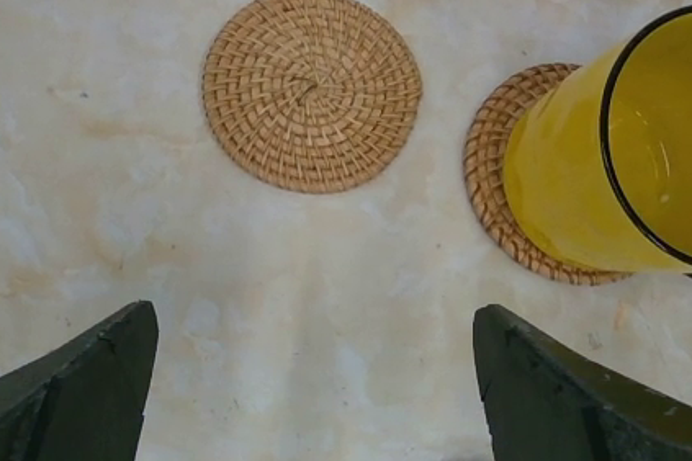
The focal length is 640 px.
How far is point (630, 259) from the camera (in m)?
0.235
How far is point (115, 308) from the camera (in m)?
0.261
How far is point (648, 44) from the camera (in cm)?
22.8
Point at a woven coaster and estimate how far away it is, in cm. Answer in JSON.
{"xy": [311, 87], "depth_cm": 28.9}
